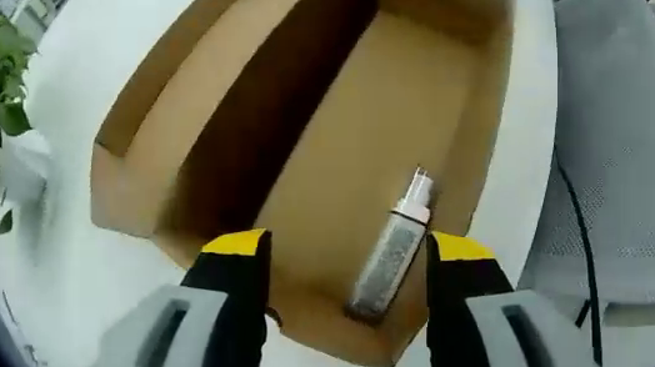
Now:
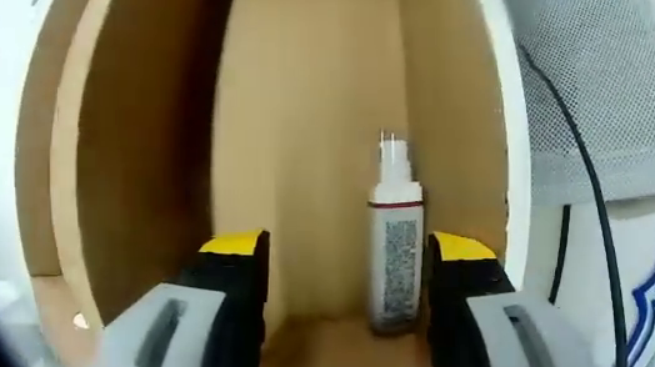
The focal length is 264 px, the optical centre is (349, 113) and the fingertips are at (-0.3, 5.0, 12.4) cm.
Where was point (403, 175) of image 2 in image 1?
[421, 201]
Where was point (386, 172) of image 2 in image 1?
[411, 194]
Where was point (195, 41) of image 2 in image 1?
[318, 64]
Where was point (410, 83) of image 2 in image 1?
[453, 143]
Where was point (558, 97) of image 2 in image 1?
[575, 204]
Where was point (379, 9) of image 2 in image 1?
[453, 88]
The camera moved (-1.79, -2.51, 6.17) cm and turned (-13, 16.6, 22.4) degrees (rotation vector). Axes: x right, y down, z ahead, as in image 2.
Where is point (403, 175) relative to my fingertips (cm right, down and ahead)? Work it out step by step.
Same point in image 1: (421, 201)
Lens distortion: small
Corrected for the turn = (421, 201) rotated by (13, -16.6, -22.4) degrees = (358, 120)
Shift in y = 120 - 175 = -55 px
Pixels from centre = 120 - 113 = 7 px
Depth = (focal length × move down - pixels from centre × move ahead) / shift = (264 × (-2.51) - 7 × 6.17) / (-55) = (-662.64 - 43.19) / (-55) = -705.83 / (-55) = 12.8 cm
Right of the camera = (x - centre x) × depth / focal length = (403 - 349) × 12.8 / 264 = 2.6 cm
Down from the camera = (y - centre y) × depth / focal length = (175 - 113) × 12.8 / 264 = 3.0 cm
From the fingertips = (right, down, depth) - fingertips = (2.6, 3.0, 12.8) - (-0.3, 5.0, 12.4) = (2.9, -2.0, 0.4) cm
Between the fingers? no
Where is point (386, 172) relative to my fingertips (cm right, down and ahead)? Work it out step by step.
Same point in image 1: (411, 194)
Lens distortion: small
Corrected for the turn = (411, 194) rotated by (13, -16.6, -22.4) degrees = (347, 118)
Shift in y = 118 - 172 = -54 px
Pixels from centre = 118 - 113 = 5 px
Depth = (focal length × move down - pixels from centre × move ahead) / shift = (264 × (-2.51) - 5 × 6.17) / (-54) = (-662.64 - 30.85) / (-54) = -693.49 / (-54) = 12.8 cm
Right of the camera = (x - centre x) × depth / focal length = (386 - 349) × 12.8 / 264 = 1.8 cm
Down from the camera = (y - centre y) × depth / focal length = (172 - 113) × 12.8 / 264 = 2.9 cm
From the fingertips = (right, down, depth) - fingertips = (1.8, 2.9, 12.8) - (-0.3, 5.0, 12.4) = (2.1, -2.1, 0.4) cm
Between the fingers? no
